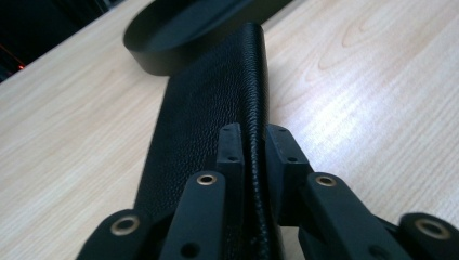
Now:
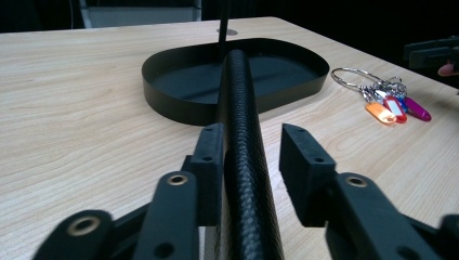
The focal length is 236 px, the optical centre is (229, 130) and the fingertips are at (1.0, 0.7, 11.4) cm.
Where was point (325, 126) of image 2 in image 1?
[343, 8]
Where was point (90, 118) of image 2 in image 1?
[98, 103]
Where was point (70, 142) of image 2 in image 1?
[86, 130]
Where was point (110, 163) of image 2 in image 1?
[116, 136]
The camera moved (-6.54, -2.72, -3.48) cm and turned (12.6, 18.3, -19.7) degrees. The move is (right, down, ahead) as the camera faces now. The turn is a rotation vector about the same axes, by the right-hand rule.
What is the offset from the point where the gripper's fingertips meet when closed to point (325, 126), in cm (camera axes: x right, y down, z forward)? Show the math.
Same point in image 1: (343, 8)
Lens distortion: small
With the camera's turn undone = (343, 8) rotated by (-12.6, -18.3, 19.7) degrees = (277, 102)
Parallax in x = 277 - 325 = -48 px
Pixels from centre = 277 - 229 = 48 px
Depth = (focal length · move right - pixels from centre · move ahead) / parallax = (236 · (-6.54) - 48 · (-3.48)) / (-48) = (-1543.44 - (-167.04)) / (-48) = -1376.4 / (-48) = 28.7 cm
Right of the camera = (x - centre x) · depth / focal length = (325 - 229) · 28.7 / 236 = 11.7 cm
Down from the camera = (y - centre y) · depth / focal length = (126 - 130) · 28.7 / 236 = -0.5 cm
Offset = (right, down, depth) - fingertips = (11.7, -0.5, 28.7) - (1.0, 0.7, 11.4) = (10.7, -1.2, 17.3) cm
Between the fingers? no
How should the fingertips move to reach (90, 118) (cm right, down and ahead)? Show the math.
Same point in image 1: (98, 103)
Lens distortion: small
With the camera's turn undone = (98, 103) rotated by (-12.6, -18.3, 19.7) degrees = (-6, 86)
Parallax in x = -6 - 90 = -96 px
Pixels from centre = -6 - 229 = -235 px
Depth = (focal length · move right - pixels from centre · move ahead) / parallax = (236 · (-6.54) - (-235) · (-3.48)) / (-96) = (-1543.44 - 817.8) / (-96) = -2361.24 / (-96) = 24.6 cm
Right of the camera ≈ -14.7 cm
Down from the camera ≈ -1.2 cm
Offset = (right, down, depth) - fingertips = (-14.7, -1.2, 24.6) - (1.0, 0.7, 11.4) = (-15.7, -1.9, 13.2) cm
Between the fingers? no
